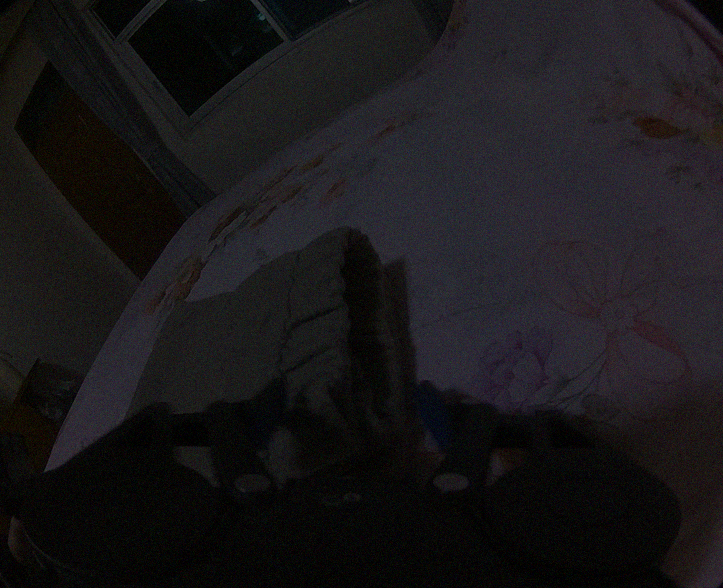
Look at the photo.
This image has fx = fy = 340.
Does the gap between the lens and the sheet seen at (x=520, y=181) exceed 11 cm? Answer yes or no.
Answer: Yes
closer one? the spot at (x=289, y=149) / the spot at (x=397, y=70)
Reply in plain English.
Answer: For the spot at (x=289, y=149) versus the spot at (x=397, y=70), closer to the camera is the spot at (x=289, y=149).
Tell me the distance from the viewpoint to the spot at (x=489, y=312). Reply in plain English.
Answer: The z-distance from the camera to the spot at (x=489, y=312) is 18.3 cm.
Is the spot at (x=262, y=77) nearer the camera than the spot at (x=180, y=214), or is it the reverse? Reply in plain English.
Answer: Weighing the spot at (x=262, y=77) against the spot at (x=180, y=214) for camera distance, the nearer is the spot at (x=262, y=77).
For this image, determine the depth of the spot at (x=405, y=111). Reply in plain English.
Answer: The depth of the spot at (x=405, y=111) is 55.4 cm.
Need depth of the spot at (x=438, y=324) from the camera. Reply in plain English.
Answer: The range from the camera to the spot at (x=438, y=324) is 20.1 cm.
